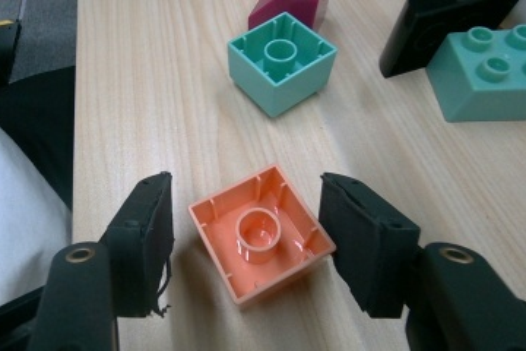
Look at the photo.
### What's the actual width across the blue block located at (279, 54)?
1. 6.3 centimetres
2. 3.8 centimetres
2

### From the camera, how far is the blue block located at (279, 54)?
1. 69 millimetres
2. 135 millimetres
2

